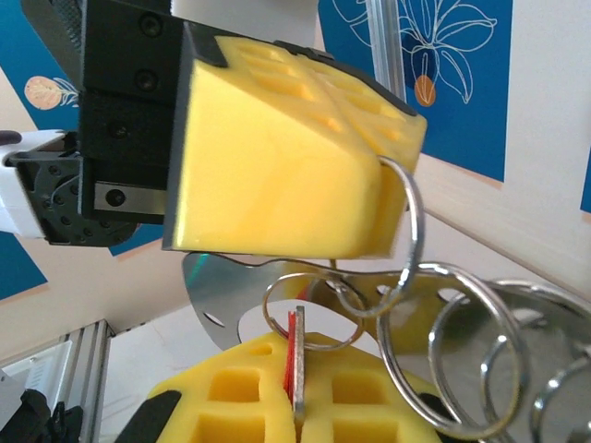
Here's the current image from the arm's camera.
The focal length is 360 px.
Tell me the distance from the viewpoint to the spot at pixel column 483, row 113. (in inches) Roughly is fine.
The camera is 23 in from the spot at pixel column 483, row 113.

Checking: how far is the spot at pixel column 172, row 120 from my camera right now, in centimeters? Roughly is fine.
I'd estimate 11 cm.

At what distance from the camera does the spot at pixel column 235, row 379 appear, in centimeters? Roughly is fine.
Around 7 cm.

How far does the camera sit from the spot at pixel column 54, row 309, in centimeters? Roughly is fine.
Looks like 70 cm.

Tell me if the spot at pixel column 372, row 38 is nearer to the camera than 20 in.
No

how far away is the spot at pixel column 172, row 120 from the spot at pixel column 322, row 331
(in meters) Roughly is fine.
roughly 0.52 m

